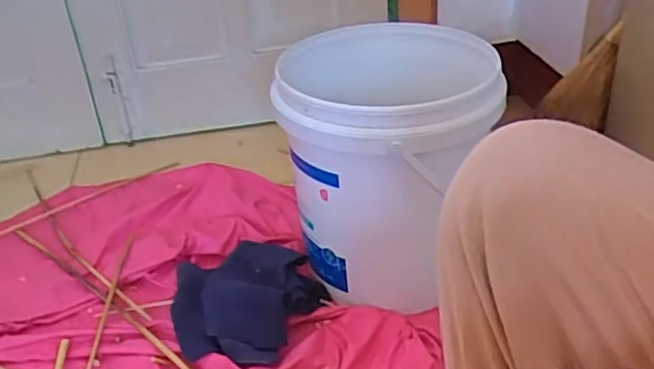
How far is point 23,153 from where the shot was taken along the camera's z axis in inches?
50.98

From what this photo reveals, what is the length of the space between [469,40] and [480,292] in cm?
59.4

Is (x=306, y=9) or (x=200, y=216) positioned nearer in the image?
(x=200, y=216)

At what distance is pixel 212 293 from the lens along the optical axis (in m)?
0.895

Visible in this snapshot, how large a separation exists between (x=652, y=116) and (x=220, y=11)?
815 millimetres

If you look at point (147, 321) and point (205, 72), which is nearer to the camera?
point (147, 321)

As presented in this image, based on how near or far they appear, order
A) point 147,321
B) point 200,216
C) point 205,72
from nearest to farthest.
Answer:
point 147,321 < point 200,216 < point 205,72

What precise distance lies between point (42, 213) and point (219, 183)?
314mm

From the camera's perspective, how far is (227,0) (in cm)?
125.0

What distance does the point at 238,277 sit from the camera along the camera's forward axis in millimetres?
900

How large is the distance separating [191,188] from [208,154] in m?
0.188

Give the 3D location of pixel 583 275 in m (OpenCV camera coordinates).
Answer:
(0.124, 0.044, 0.308)

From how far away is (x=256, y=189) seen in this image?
1095 millimetres

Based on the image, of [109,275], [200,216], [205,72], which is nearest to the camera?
[109,275]

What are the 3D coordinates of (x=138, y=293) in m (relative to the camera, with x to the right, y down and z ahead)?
(-0.274, 0.158, 0.932)

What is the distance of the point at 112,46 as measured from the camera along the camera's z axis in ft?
4.101

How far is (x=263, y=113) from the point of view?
1.280 metres

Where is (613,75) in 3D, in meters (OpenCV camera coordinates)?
(0.475, -0.180, 1.065)

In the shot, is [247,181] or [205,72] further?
[205,72]

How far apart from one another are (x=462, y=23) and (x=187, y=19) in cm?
64.3

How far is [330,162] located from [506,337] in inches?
17.42

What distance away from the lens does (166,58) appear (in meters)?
1.238

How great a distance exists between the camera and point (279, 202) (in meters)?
1.067
